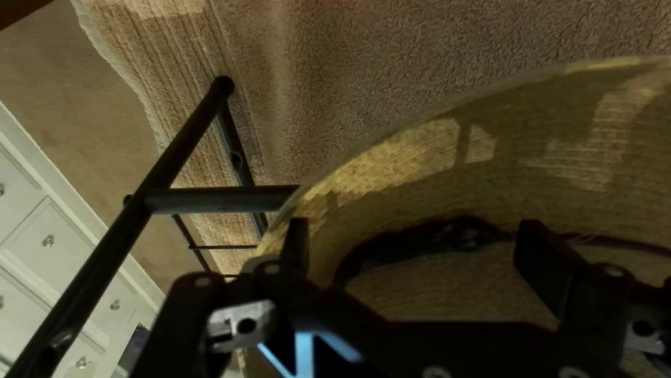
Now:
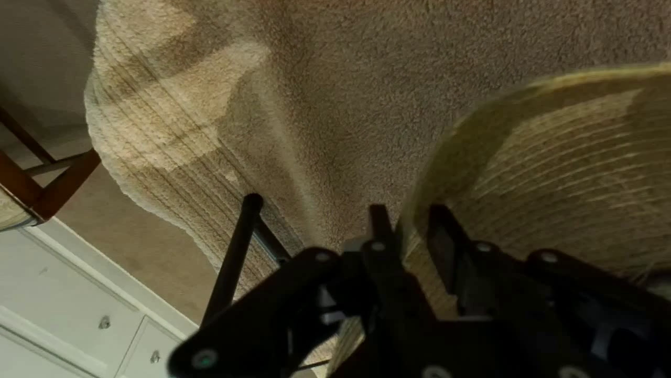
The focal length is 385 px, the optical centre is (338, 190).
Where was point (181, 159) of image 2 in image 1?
[160, 10]
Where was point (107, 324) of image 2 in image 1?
[1, 192]
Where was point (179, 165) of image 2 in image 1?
[156, 16]
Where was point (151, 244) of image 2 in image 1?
[74, 123]
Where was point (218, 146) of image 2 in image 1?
[206, 9]
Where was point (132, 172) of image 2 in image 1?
[99, 6]
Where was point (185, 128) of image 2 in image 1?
out of view
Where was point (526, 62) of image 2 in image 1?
[530, 33]
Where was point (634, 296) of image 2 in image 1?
on the gripper
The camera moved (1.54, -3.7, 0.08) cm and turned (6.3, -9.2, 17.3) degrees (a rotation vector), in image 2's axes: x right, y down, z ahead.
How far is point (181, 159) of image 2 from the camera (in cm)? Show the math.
Same point in image 1: (160, 10)
Lens distortion: small
With the camera's turn undone = (160, 10) rotated by (-6.3, 9.2, -17.3) degrees = (200, 114)
Shift in y = 114 - 159 = -45 px
Pixels from centre = 114 - 190 = -76 px
Depth = (focal length · move down - pixels from centre · move ahead) / shift = (385 · (-3.7) - (-76) · 0.08) / (-45) = (-1424.5 - (-6.08)) / (-45) = -1418.42 / (-45) = 31.5 cm
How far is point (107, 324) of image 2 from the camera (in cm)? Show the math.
Same point in image 1: (1, 192)
Lens distortion: small
With the camera's turn undone = (1, 192) rotated by (-6.3, 9.2, -17.3) degrees = (111, 314)
Shift in y = 314 - 324 = -10 px
Pixels from centre = 314 - 190 = 124 px
Depth = (focal length · move down - pixels from centre · move ahead) / shift = (385 · (-3.7) - 124 · 0.08) / (-10) = (-1424.5 - 9.92) / (-10) = -1434.42 / (-10) = 143.4 cm
